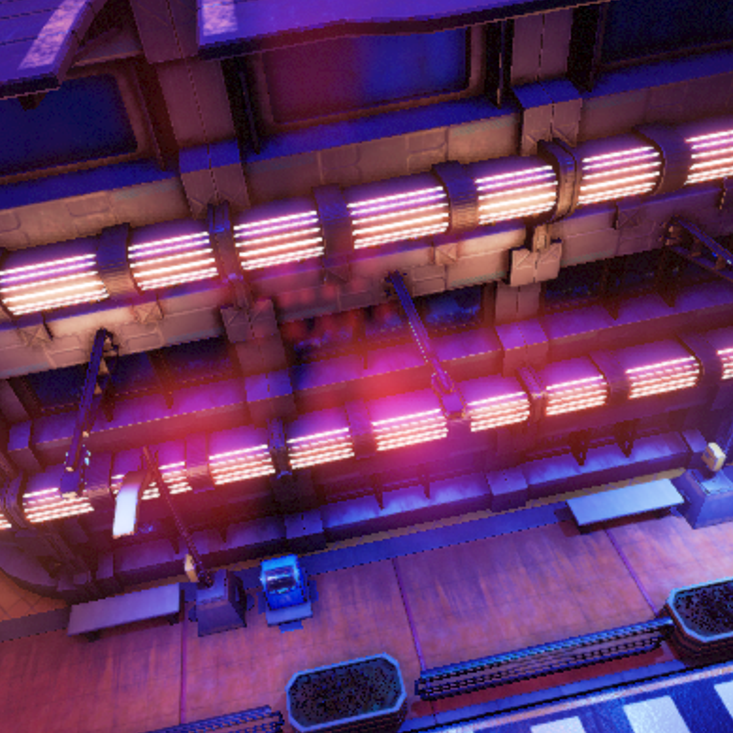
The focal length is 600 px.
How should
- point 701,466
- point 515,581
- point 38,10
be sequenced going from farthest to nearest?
point 701,466 > point 515,581 > point 38,10

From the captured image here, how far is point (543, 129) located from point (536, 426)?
684 centimetres

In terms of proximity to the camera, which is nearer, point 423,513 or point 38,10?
point 38,10

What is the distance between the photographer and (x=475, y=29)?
8.27 m

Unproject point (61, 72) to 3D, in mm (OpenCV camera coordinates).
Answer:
(-1928, -1856, 3479)

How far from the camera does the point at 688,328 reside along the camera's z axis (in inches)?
501

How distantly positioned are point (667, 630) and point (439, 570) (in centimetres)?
455

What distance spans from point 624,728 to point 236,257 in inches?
447

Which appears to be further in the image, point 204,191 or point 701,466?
point 701,466

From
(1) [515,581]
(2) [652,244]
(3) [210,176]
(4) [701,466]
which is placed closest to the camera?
(3) [210,176]

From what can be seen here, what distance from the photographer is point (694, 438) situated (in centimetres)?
1581

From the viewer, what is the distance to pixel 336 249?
8535 mm

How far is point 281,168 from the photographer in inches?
333

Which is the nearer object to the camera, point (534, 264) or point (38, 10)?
point (38, 10)

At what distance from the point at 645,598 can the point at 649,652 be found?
3.72ft

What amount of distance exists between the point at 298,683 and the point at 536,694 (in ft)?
15.2

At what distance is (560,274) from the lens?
1196 cm

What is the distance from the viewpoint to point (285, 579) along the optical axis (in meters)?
13.6

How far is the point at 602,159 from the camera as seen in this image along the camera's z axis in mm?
8814

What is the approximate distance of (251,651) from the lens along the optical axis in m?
13.6

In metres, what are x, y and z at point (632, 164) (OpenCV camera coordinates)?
(3.79, -2.95, 8.81)

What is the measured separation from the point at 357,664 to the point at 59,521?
670 cm

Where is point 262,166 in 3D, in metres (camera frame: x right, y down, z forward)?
(-1.52, -2.91, 8.39)
